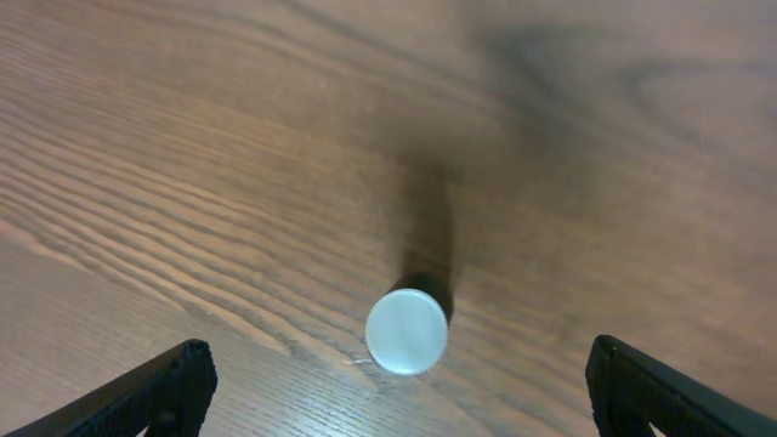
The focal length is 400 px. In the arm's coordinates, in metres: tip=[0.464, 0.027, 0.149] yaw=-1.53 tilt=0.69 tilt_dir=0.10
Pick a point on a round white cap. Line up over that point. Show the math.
Round white cap: at (407, 330)
Going straight down, the gripper lands at: (394, 344)
Error right in the image ≈ 0.005 m
Error up in the image ≈ 0.005 m
Image right, in the arm's axes = (cos(yaw), sin(yaw)) = (cos(-1.53), sin(-1.53)) = (0.041, -0.999)
Image up, in the arm's axes = (-sin(yaw), cos(yaw)) = (0.999, 0.041)
Move = error right * image right + error up * image up = 0.005 * (0.041, -0.999) + 0.005 * (0.999, 0.041) = (0.005, -0.005) m
Goal = tip + move = (0.464, 0.027) + (0.005, -0.005) = (0.469, 0.022) m
Distance to move = sqrt(0.005^2 + (-0.005)^2) = 0.007 m
Lined up before the move (within 0.02 m)? 0.007 < 0.02, so yes
